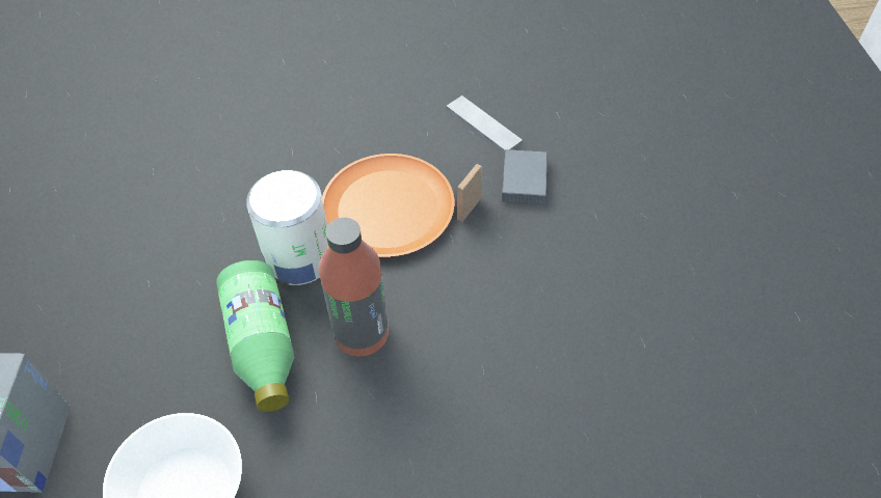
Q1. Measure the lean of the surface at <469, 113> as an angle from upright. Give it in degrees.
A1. 89°

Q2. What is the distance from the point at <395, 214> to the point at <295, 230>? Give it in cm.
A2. 16.0 centimetres

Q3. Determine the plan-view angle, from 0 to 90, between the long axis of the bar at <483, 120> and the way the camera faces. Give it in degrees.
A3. 41°

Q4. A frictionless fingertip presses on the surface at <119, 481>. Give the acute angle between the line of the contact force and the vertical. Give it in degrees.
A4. 67°

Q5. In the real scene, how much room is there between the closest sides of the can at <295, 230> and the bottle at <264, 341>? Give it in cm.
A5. 0.4 centimetres

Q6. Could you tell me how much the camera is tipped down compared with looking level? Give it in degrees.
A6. 54°

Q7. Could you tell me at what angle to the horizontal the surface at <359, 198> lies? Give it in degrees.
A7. 0°

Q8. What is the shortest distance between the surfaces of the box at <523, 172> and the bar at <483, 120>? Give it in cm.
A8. 0.8 centimetres

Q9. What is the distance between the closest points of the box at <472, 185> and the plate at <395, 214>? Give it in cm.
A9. 0.5 centimetres

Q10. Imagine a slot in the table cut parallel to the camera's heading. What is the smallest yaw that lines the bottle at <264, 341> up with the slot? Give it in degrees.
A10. 17°

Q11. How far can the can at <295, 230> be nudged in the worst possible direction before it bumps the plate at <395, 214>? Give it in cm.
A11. 0.5 centimetres

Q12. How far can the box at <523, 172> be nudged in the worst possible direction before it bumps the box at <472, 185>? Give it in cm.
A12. 2.4 centimetres

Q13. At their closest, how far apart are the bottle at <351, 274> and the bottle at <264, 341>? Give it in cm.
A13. 4.2 centimetres

